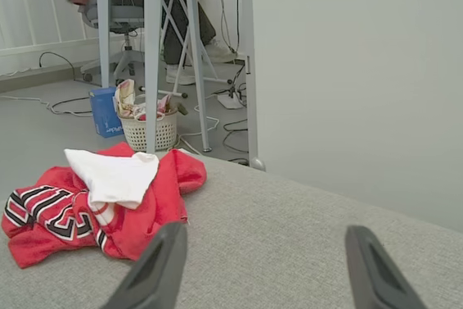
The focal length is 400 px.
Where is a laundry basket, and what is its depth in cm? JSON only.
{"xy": [133, 127], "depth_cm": 159.2}
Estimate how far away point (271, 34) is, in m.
0.722
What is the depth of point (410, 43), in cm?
55.6
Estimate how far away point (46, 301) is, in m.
0.315
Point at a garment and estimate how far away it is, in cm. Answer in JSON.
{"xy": [50, 221], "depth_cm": 35.7}
